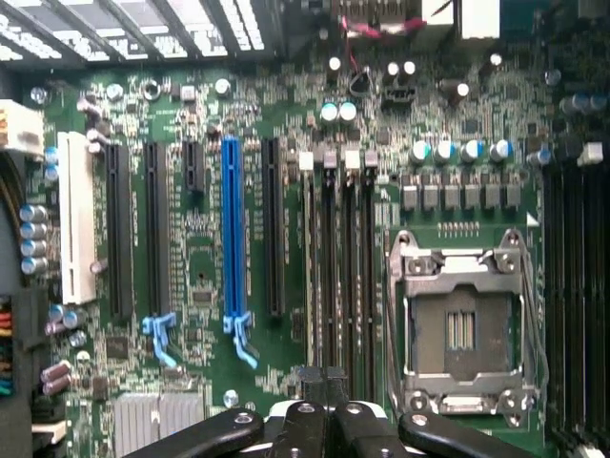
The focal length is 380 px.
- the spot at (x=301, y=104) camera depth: 200 mm.
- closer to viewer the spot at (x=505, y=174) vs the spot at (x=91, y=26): The spot at (x=91, y=26).
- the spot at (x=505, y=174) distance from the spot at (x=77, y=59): 232 mm.
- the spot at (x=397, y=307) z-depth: 197 mm.
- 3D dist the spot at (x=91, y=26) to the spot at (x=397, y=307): 199 mm.
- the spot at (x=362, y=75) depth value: 181 mm.
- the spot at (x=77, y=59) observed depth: 193 mm.
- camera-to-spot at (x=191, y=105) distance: 202 mm.
